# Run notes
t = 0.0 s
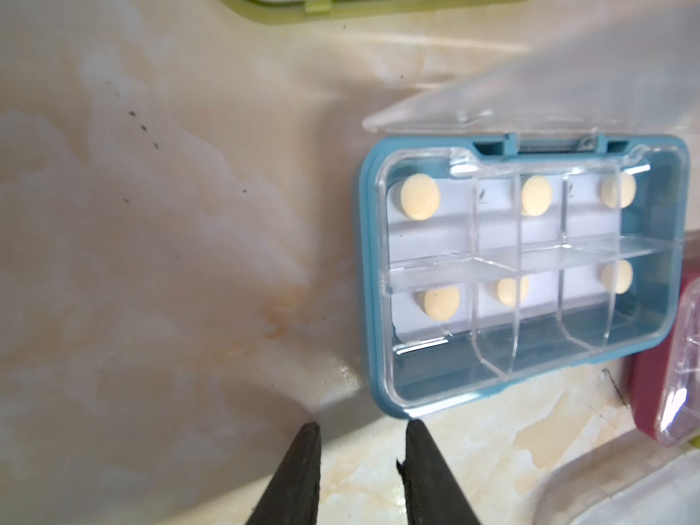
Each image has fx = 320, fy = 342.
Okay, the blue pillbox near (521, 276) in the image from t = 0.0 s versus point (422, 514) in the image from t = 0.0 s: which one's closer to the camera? point (422, 514) in the image from t = 0.0 s
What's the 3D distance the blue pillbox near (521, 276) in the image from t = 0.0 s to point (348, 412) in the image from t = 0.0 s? 6.7 cm
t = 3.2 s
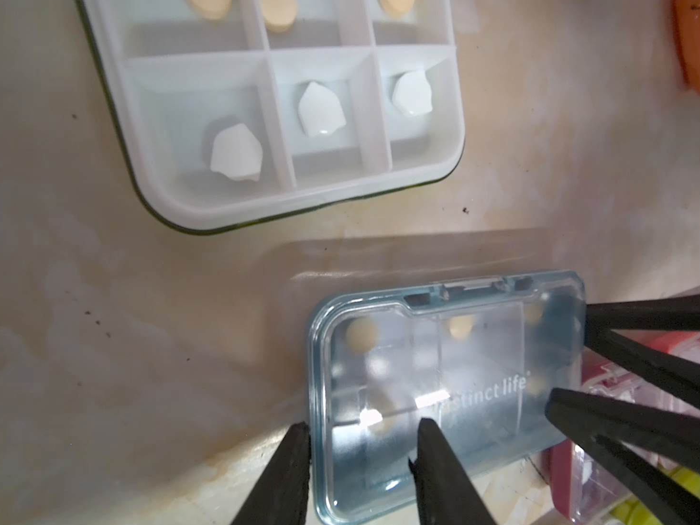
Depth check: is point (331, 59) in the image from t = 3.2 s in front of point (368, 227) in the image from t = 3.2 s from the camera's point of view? yes
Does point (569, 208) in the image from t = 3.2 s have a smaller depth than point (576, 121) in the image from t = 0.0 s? no
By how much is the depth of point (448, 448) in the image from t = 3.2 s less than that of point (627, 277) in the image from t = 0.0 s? 3.0 cm
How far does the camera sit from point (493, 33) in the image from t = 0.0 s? 9.1 cm
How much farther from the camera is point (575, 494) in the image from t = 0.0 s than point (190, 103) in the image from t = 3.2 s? 5.4 cm
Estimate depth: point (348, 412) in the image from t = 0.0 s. 9.9 cm
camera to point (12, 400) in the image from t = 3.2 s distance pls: 7.7 cm
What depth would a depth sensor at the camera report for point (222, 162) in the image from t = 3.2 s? 8.4 cm
